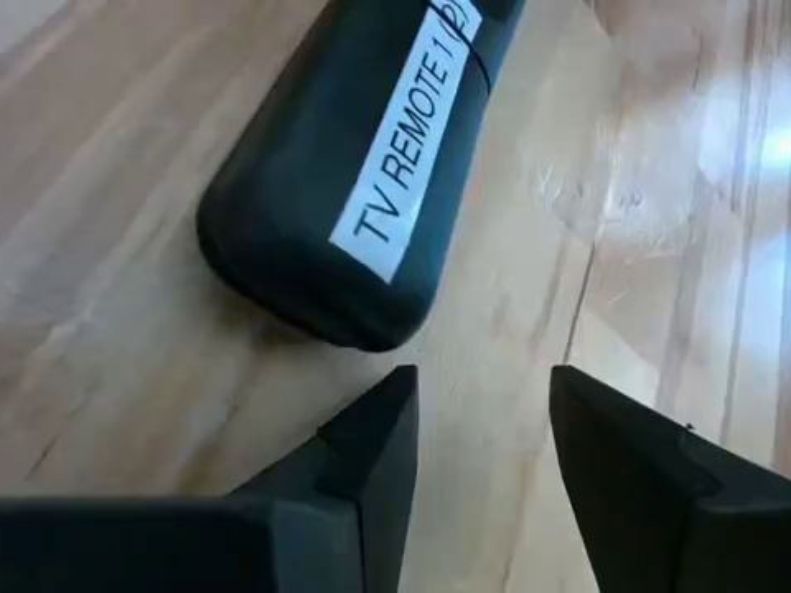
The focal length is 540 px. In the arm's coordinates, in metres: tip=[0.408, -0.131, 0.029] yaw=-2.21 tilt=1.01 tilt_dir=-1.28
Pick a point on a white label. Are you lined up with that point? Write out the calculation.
White label: pixel (379, 214)
Where the gripper would land, going straight down: (432, 407)
Gap right in the image ≈ -0.035 m
Gap up in the image ≈ 0.025 m
Image right, in the arm's axes = (cos(yaw), sin(yaw)) = (cos(-2.21), sin(-2.21)) = (-0.597, -0.803)
Image up, in the arm's axes = (-sin(yaw), cos(yaw)) = (0.803, -0.597)
Move = gap right × image right + gap up × image up = -0.035 × (-0.597, -0.803) + 0.025 × (0.803, -0.597) = (0.041, 0.013) m
Goal = tip + move = (0.408, -0.131) + (0.041, 0.013) = (0.449, -0.118) m
Distance to move = √(0.041² + 0.013²) = 0.043 m
Lined up (within 0.02 m)? 0.043 ≥ 0.02, so no
